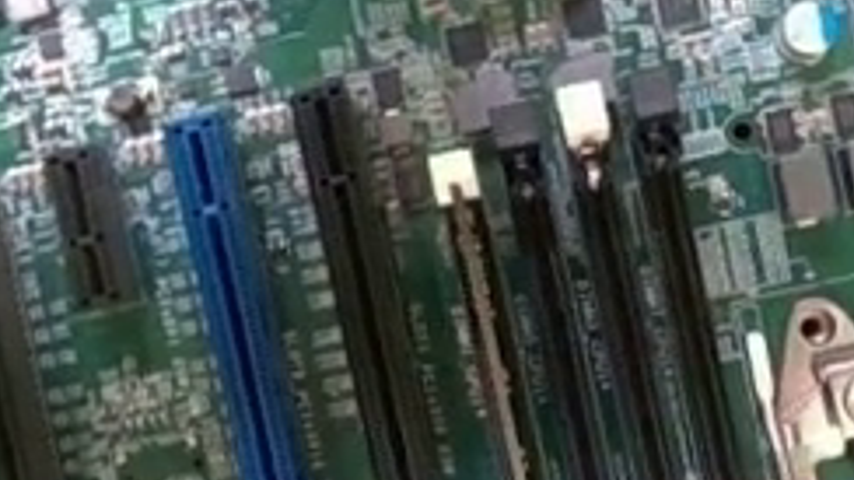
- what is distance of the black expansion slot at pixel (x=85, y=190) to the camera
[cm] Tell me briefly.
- The black expansion slot at pixel (x=85, y=190) appears at a camera distance of 21.4 cm.
